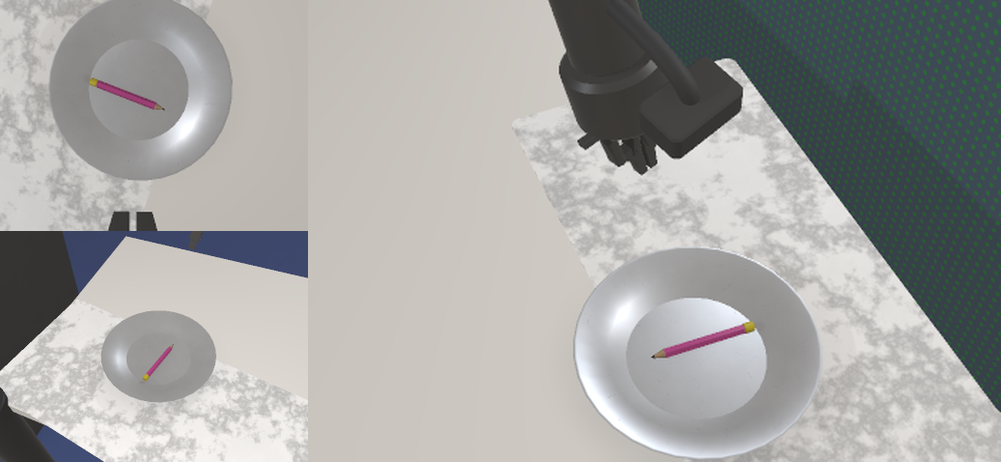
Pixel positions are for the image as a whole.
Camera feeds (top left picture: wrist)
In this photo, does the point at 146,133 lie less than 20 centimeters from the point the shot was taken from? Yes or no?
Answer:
no
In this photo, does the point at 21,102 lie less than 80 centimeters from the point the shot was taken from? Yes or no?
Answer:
yes
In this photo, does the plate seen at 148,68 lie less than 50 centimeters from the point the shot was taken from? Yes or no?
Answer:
yes
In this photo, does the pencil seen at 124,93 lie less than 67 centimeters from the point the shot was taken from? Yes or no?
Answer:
yes
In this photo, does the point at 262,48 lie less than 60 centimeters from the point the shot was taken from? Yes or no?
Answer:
yes
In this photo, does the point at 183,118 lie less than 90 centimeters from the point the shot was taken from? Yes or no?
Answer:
yes
